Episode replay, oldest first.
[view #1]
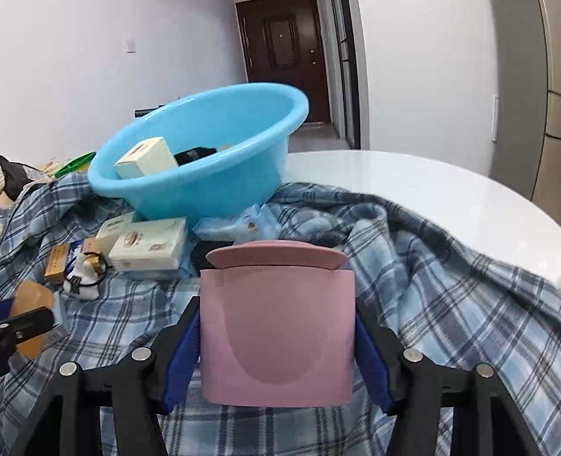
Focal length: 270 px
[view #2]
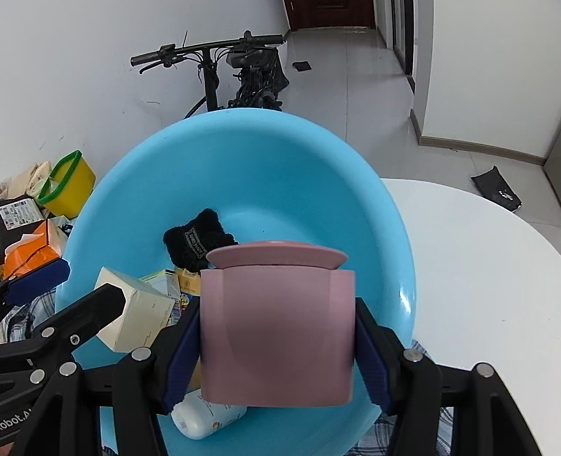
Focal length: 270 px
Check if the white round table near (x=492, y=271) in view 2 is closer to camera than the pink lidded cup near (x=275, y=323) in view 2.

no

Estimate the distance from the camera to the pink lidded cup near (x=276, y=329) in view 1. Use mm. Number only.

88

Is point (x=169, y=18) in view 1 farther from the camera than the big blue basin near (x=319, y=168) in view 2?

yes

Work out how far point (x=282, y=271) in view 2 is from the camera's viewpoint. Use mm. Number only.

91

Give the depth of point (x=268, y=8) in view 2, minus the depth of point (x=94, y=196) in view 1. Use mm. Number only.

1853

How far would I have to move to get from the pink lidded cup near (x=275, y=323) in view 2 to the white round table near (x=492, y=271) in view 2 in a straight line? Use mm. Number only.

301

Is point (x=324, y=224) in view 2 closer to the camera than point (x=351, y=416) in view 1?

no

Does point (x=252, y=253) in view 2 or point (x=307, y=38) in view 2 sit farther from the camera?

point (x=307, y=38) in view 2

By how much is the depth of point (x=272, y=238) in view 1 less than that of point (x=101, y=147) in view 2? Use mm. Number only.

544

